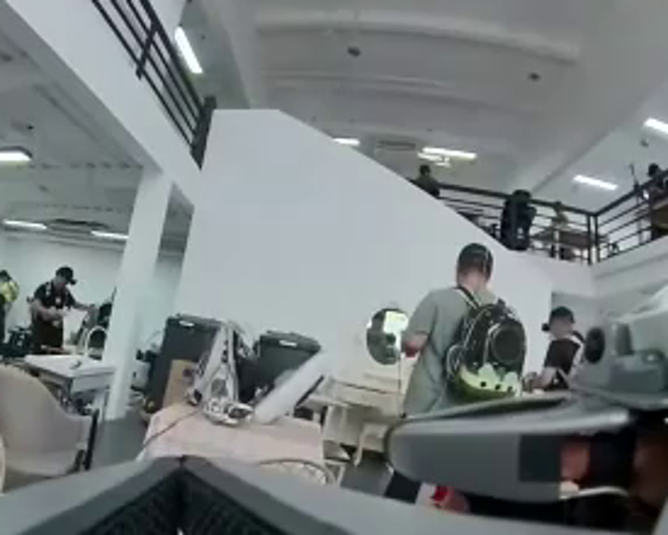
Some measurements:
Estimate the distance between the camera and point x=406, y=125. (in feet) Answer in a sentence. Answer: The camera is 26.3 feet from point x=406, y=125.
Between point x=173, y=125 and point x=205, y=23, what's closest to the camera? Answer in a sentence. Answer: It looks like point x=173, y=125 is nearer.
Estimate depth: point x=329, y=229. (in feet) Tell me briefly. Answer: Roughly 13.2 feet.
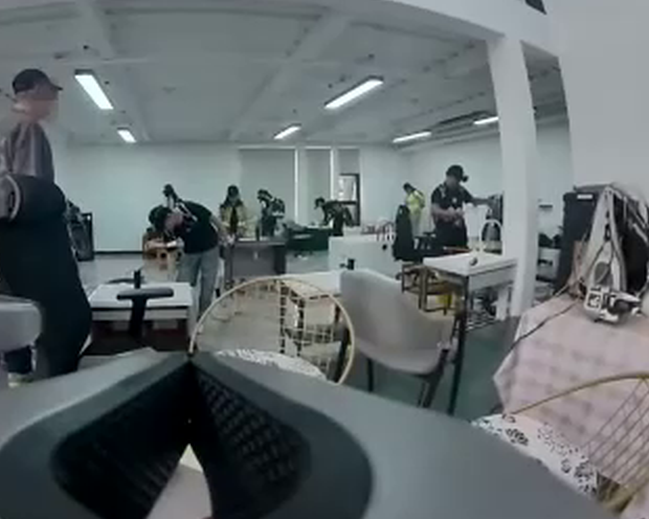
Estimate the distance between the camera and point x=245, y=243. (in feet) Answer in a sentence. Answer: The camera is 13.5 feet from point x=245, y=243.
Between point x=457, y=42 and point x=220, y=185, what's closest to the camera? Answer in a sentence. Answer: It looks like point x=457, y=42 is nearer.
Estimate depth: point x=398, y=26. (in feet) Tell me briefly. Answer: Roughly 8.8 feet.
